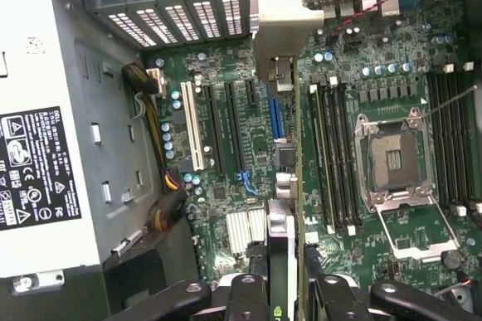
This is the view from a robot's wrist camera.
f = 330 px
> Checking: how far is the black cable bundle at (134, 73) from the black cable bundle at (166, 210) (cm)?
11.1
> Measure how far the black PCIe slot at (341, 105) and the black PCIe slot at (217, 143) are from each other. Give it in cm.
12.9
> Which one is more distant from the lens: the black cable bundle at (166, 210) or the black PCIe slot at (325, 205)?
black PCIe slot
